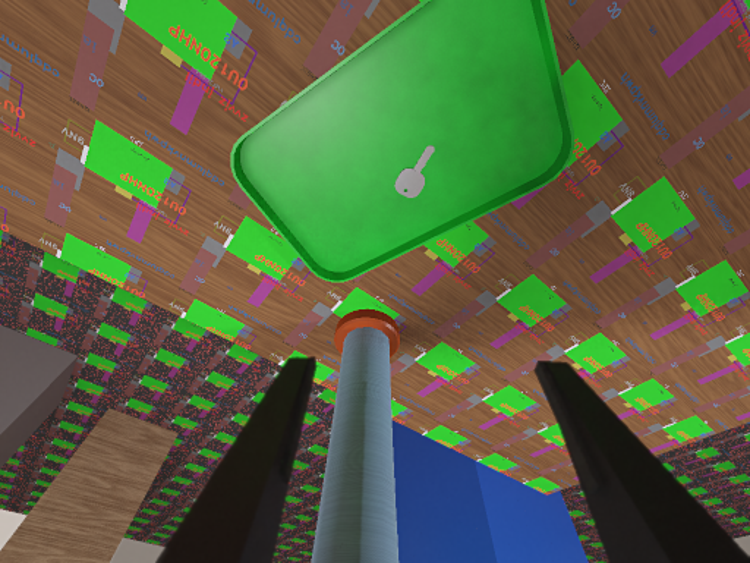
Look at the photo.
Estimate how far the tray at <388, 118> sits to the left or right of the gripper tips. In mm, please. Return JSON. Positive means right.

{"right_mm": -13}

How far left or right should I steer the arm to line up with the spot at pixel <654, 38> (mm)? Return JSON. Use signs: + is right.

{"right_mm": 198}

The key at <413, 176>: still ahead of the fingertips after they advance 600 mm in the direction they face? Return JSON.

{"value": false}

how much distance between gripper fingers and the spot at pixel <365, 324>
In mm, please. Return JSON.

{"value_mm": 329}

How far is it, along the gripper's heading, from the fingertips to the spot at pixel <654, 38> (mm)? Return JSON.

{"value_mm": 268}

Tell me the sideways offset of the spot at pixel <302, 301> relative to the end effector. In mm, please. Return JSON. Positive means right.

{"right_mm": -121}

